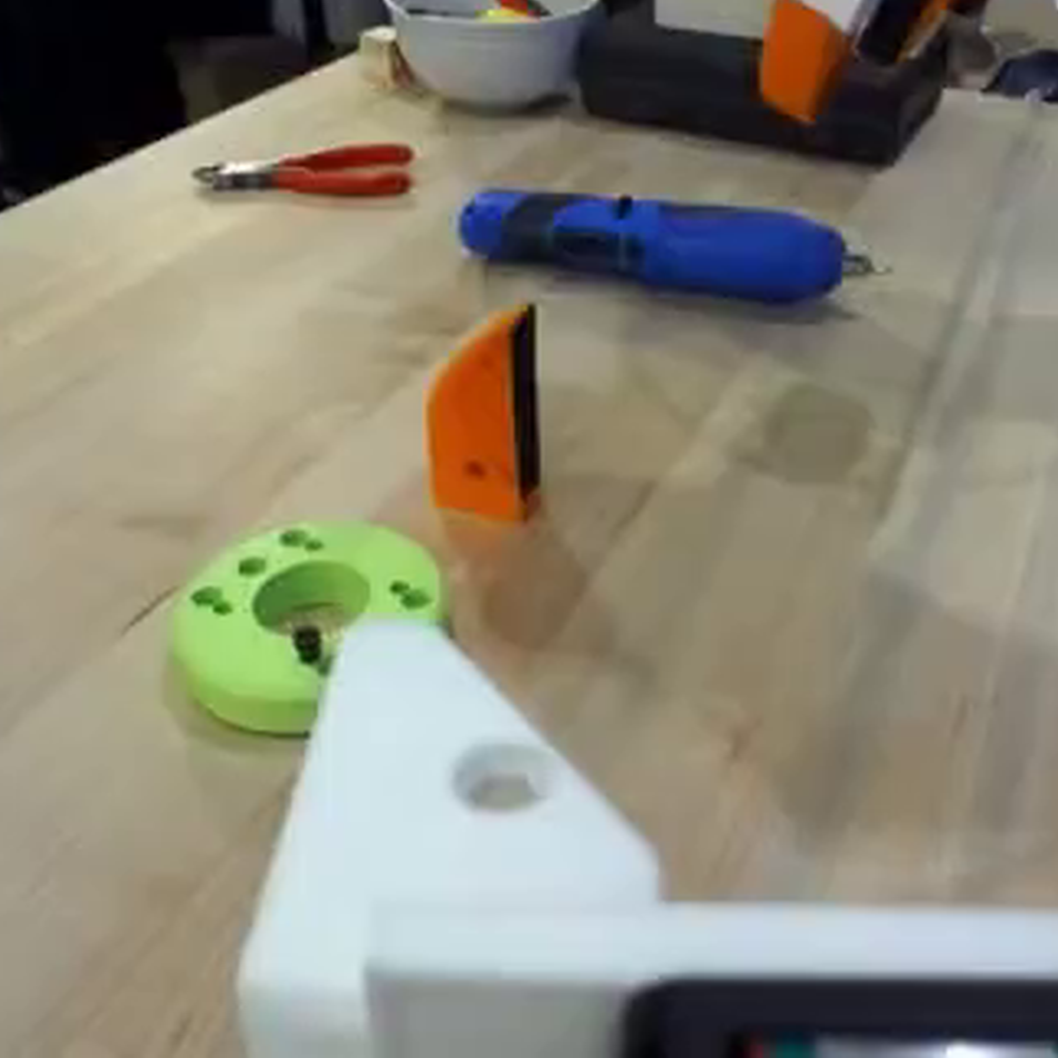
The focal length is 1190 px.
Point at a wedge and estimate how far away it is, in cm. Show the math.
Pixel: (486, 414)
Endpoints: (424, 414), (538, 414)
Apparent size = 538 - 424 = 114 px
True size ≈ 4.3 cm
Distance from the camera = focal length · true size / apparent size = 1190 · 4.3 / 114 = 44.9 cm
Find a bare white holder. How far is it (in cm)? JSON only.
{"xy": [443, 830], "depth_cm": 11.8}
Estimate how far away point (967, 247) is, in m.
0.687
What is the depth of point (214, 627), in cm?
38.4
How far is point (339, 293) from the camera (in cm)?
62.3
